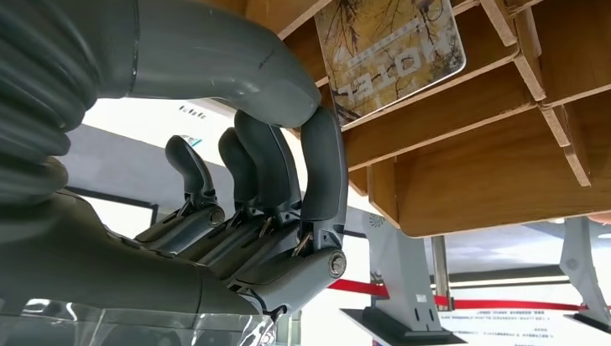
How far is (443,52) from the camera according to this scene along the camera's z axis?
114mm

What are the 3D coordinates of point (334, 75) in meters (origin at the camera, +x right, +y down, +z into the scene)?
(0.012, -0.039, 0.145)

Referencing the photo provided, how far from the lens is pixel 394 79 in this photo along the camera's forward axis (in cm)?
12.6

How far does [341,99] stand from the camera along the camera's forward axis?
14.2 cm

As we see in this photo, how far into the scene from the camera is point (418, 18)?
12.0cm

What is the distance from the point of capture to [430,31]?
4.61 inches

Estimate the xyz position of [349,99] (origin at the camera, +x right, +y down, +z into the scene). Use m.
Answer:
(0.017, -0.028, 0.140)

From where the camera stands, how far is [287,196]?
0.158 metres

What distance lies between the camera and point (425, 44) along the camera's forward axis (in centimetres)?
11.8

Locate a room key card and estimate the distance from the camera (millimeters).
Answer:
(390, 39), 128 millimeters

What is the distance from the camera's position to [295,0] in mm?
144
